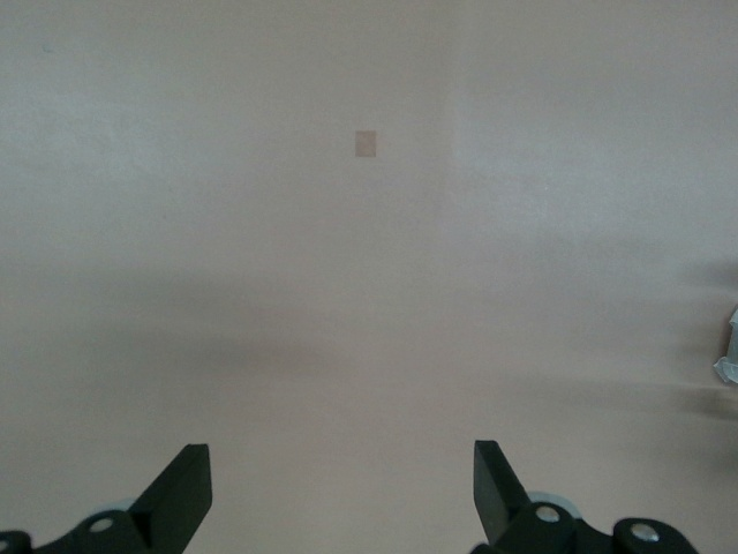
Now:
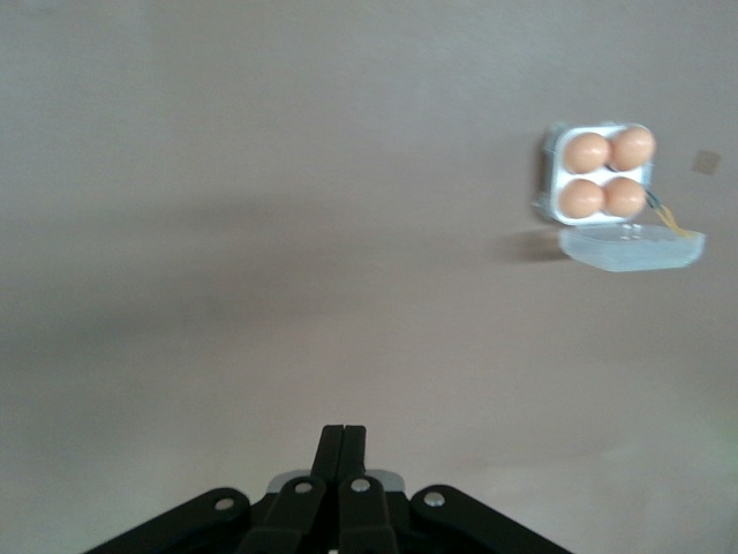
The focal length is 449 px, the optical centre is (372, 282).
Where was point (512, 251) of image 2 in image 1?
[687, 402]
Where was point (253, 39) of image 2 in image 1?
[516, 197]
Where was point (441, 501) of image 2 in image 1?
on the gripper
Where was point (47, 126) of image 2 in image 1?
[341, 231]
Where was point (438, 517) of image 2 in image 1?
on the gripper
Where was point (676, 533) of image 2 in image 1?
out of view
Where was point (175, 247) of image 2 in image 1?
[404, 344]
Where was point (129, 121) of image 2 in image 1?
[404, 239]
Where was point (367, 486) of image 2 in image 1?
on the gripper
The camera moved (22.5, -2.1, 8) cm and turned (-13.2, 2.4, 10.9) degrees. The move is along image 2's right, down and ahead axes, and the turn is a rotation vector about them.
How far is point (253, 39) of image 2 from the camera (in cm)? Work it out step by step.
Same point in image 1: (516, 197)
Lens distortion: small
Corrected for the turn = (516, 197) rotated by (13.2, -2.4, -10.9) degrees = (476, 59)
Parallax in x = 476 − 253 = 223 px
Pixels from centre = 476 − 372 = 104 px
Depth = (focal length × move right − pixels from centre × move ahead) / parallax = (449 × 22.5 − 104 × 8) / 223 = (10102.5 − 832) / 223 = 9270.5 / 223 = 41.6 cm
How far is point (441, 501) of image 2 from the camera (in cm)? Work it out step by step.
Same point in image 1: it moves with the camera, so can't triangulate
Depth ≈ 10.7 cm
